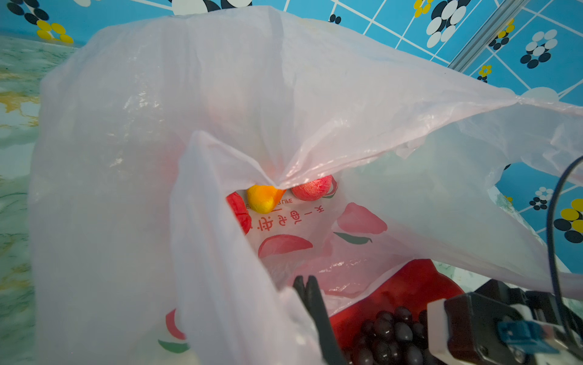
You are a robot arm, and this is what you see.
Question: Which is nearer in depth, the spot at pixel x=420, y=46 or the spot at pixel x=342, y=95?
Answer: The closer one is the spot at pixel x=342, y=95.

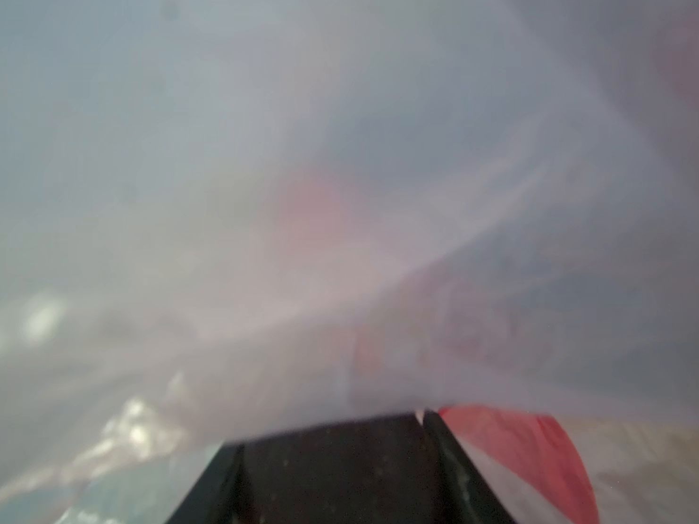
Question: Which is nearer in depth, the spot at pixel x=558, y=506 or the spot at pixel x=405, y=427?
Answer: The closer one is the spot at pixel x=405, y=427.

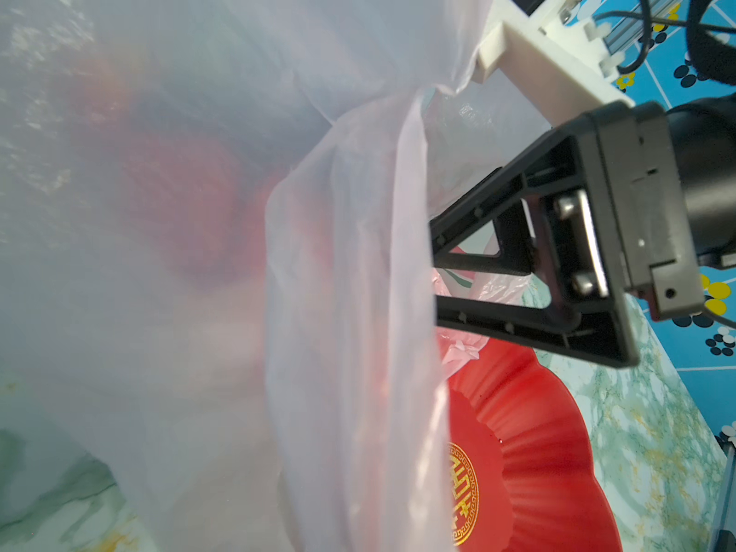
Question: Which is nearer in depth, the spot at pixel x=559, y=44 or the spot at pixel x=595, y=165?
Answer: The closer one is the spot at pixel x=595, y=165.

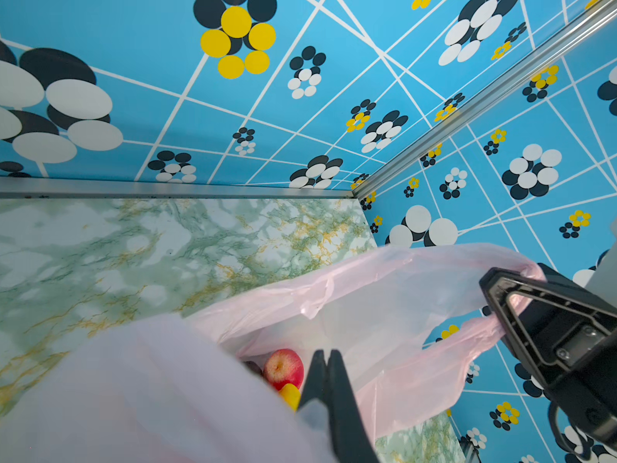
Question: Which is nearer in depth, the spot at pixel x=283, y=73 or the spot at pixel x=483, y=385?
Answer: The closer one is the spot at pixel x=283, y=73.

